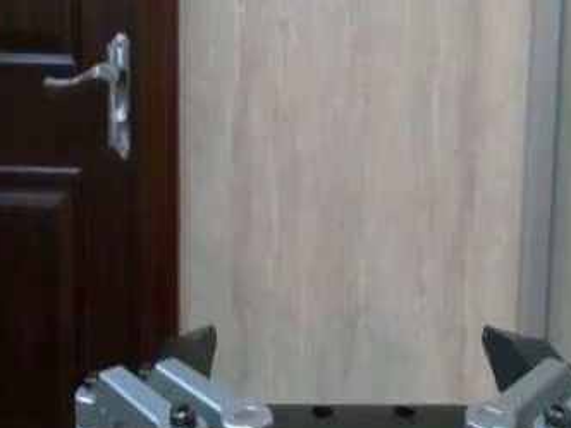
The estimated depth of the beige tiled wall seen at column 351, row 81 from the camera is 80 centimeters.
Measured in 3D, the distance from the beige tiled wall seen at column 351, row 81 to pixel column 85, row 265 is 51 centimeters.
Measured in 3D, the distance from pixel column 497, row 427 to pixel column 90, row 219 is 91 centimeters.
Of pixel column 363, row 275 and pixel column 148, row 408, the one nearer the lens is pixel column 148, row 408.
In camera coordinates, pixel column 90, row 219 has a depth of 95 centimeters.
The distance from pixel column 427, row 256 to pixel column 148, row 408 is 73 centimeters.
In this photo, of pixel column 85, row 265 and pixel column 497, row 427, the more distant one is pixel column 85, row 265.
